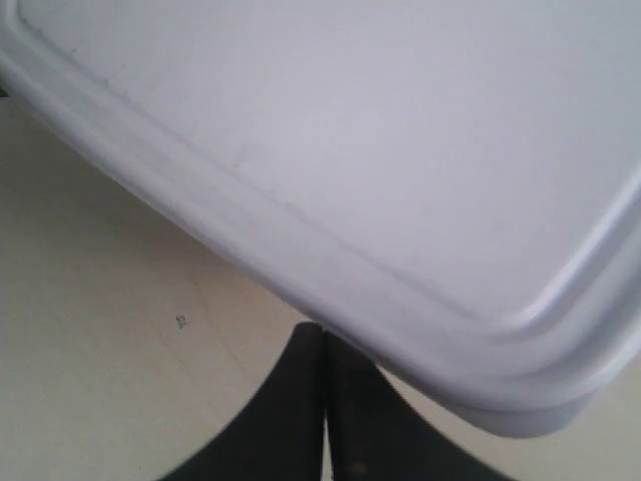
(1) Between the spot at (116, 269) and the spot at (35, 287), how far is it? Use centimetres.
Solution: 3.6
(2) What's the range from the camera to the spot at (55, 454)? Use centimetres.
Solution: 17.9
(3) Is the spot at (322, 343) further away from the camera than the spot at (116, 269)?
Solution: no
(4) Which of the spot at (292, 386) and the spot at (134, 247) is at the front, depth-wise?
Solution: spot at (292, 386)
(5) quick q: the spot at (35, 287) under 10 cm from the cam?
Solution: no
(6) Where along the depth axis is the spot at (96, 417), counting from the camera? Use centimetres.
Solution: 17.8
